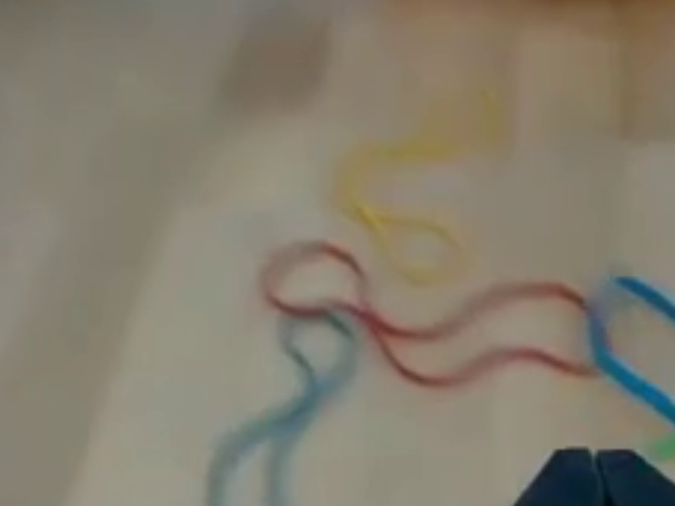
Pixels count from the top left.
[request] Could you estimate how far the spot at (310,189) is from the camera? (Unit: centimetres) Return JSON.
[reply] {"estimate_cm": 42.1}
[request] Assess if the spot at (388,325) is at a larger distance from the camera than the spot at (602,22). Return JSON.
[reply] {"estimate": false}
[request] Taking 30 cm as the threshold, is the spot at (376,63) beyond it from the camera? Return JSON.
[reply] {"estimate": true}
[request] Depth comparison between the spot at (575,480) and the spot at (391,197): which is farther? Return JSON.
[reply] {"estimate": "spot at (391,197)"}
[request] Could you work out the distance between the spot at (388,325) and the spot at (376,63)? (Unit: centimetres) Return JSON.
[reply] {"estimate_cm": 15.7}
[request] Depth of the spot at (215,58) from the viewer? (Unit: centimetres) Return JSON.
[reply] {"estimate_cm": 48.5}
